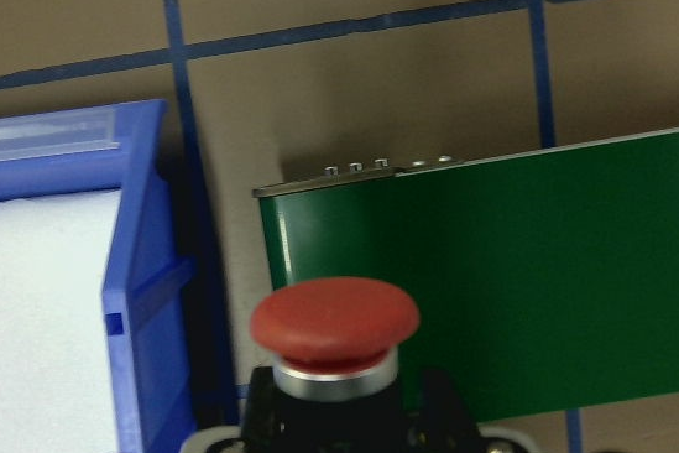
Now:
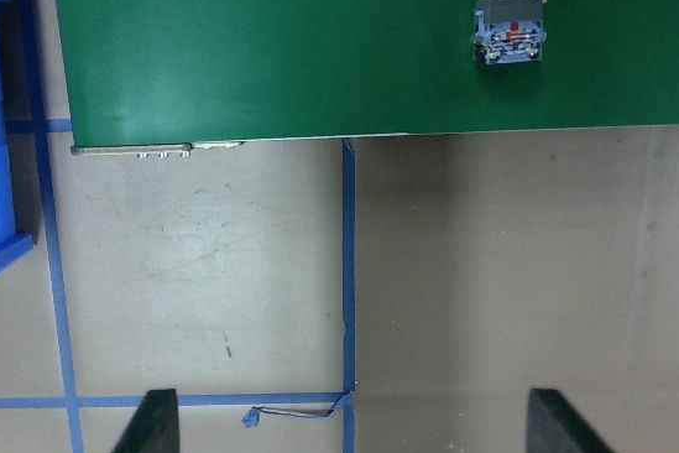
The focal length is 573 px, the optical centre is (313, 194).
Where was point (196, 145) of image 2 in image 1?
hidden
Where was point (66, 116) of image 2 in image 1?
hidden
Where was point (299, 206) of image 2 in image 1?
hidden
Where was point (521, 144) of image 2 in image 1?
out of view
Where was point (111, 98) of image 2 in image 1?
hidden
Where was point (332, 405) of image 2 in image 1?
out of view
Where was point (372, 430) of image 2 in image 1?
out of view
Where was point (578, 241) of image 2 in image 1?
out of view
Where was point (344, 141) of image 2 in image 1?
hidden
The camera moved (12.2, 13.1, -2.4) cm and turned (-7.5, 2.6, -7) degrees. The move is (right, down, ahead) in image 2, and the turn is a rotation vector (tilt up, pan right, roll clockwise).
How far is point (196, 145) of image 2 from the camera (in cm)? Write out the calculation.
In image 1: hidden, so can't triangulate
Estimated depth ≈ 37.7 cm
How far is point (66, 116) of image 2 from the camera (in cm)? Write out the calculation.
In image 1: hidden, so can't triangulate
Estimated depth ≈ 44.4 cm
